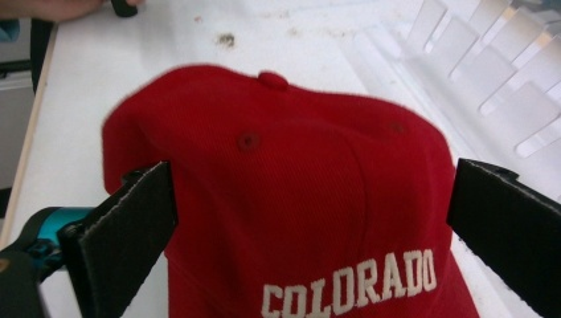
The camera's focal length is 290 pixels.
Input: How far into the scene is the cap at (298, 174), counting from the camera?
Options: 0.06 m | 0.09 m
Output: 0.09 m
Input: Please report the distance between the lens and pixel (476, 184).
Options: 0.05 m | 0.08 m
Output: 0.08 m
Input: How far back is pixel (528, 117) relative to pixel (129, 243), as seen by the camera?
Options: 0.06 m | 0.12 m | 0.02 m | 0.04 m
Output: 0.12 m
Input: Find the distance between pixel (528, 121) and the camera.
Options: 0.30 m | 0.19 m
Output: 0.19 m
